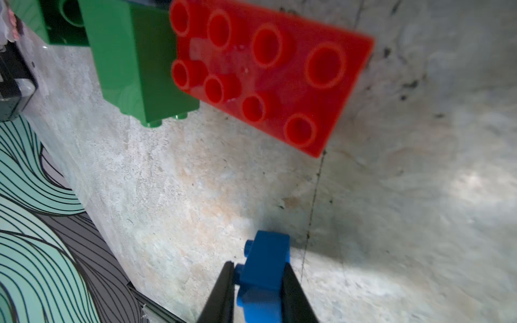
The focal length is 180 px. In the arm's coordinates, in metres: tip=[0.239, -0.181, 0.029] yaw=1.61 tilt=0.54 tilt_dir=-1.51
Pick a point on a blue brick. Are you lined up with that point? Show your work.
Blue brick: at (265, 260)
Going straight down, the gripper lands at: (255, 267)
Error right in the picture ≈ 0.006 m
Error up in the picture ≈ 0.009 m
Picture right, in the arm's axes = (cos(yaw), sin(yaw)) = (cos(1.61), sin(1.61)) = (-0.039, 0.999)
Picture up, in the arm's axes = (-sin(yaw), cos(yaw)) = (-0.999, -0.039)
Move = error right * picture right + error up * picture up = 0.006 * (-0.039, 0.999) + 0.009 * (-0.999, -0.039) = (-0.009, 0.006) m
Goal = tip + move = (0.239, -0.181) + (-0.009, 0.006) = (0.230, -0.175) m
Length of the move = sqrt((-0.009)^2 + 0.006^2) = 0.011 m
Lined up (within 0.02 m)? 0.011 < 0.02, so yes
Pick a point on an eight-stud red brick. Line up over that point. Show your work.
Eight-stud red brick: at (268, 75)
Going straight down, the gripper lands at: (255, 267)
Error right in the picture ≈ 0.005 m
Error up in the picture ≈ 0.086 m
Picture right, in the arm's axes = (cos(yaw), sin(yaw)) = (cos(1.61), sin(1.61)) = (-0.039, 0.999)
Picture up, in the arm's axes = (-sin(yaw), cos(yaw)) = (-0.999, -0.039)
Move = error right * picture right + error up * picture up = 0.005 * (-0.039, 0.999) + 0.086 * (-0.999, -0.039) = (-0.086, 0.002) m
Goal = tip + move = (0.239, -0.181) + (-0.086, 0.002) = (0.153, -0.179) m
Length of the move = sqrt((-0.086)^2 + 0.002^2) = 0.086 m
Lined up before moving (within 0.02 m)? 0.086 >= 0.02, so no
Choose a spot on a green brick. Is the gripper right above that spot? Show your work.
Green brick: at (135, 61)
Going straight down, the gripper lands at: (255, 267)
Error right in the picture ≈ -0.042 m
Error up in the picture ≈ 0.090 m
Picture right, in the arm's axes = (cos(yaw), sin(yaw)) = (cos(1.61), sin(1.61)) = (-0.039, 0.999)
Picture up, in the arm's axes = (-sin(yaw), cos(yaw)) = (-0.999, -0.039)
Move = error right * picture right + error up * picture up = -0.042 * (-0.039, 0.999) + 0.090 * (-0.999, -0.039) = (-0.088, -0.045) m
Goal = tip + move = (0.239, -0.181) + (-0.088, -0.045) = (0.151, -0.226) m
Length of the move = sqrt((-0.088)^2 + (-0.045)^2) = 0.099 m
Lined up (within 0.02 m)? 0.099 >= 0.02, so no
